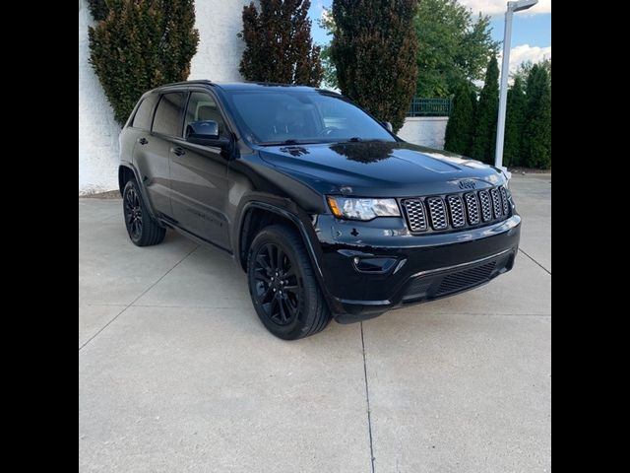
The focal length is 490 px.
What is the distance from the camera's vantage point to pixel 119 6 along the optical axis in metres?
8.38

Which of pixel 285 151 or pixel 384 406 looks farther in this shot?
pixel 285 151

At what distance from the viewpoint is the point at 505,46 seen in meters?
9.65

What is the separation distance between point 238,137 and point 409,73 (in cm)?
755

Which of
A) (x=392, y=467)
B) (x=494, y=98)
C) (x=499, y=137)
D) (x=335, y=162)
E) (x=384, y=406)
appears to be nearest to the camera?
(x=392, y=467)

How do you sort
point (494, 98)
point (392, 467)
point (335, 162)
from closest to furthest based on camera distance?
point (392, 467) → point (335, 162) → point (494, 98)

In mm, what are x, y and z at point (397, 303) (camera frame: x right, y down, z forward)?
(489, 396, 2945)

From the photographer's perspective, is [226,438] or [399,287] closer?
[226,438]

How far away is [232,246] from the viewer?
3.88 metres

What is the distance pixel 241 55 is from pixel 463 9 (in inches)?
842

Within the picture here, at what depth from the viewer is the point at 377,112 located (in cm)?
1040

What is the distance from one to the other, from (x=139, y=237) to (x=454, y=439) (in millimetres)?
4500

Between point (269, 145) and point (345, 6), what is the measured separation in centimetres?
779

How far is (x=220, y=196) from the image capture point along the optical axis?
3.96 m

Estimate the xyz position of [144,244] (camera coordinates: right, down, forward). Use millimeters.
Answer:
(-2027, 99, 5871)

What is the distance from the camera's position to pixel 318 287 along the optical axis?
122 inches

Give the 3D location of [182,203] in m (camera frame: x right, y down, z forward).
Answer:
(-1.23, -0.31, 4.60)

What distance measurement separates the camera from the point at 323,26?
83.7 feet

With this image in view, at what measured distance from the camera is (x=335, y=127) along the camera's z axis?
14.1 feet

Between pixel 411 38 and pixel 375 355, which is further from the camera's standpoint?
pixel 411 38

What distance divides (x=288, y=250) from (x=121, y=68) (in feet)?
22.8

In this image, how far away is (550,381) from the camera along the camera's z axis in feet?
9.60

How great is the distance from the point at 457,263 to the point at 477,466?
118 cm
